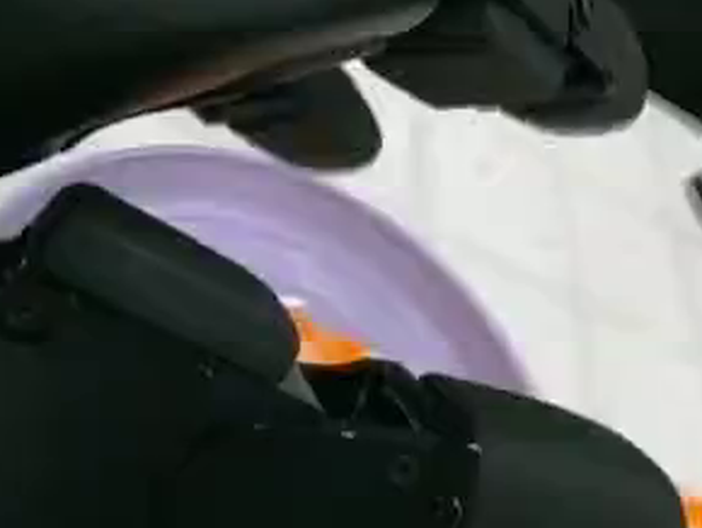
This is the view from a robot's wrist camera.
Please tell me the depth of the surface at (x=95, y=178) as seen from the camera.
29.6 cm.
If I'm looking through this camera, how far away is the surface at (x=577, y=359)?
40.8 cm.
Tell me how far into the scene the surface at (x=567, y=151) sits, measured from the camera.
51.4 cm.
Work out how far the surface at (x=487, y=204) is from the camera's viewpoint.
44.2 cm.
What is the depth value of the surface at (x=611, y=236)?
48.7 cm.
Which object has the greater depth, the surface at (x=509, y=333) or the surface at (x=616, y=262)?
The surface at (x=616, y=262).
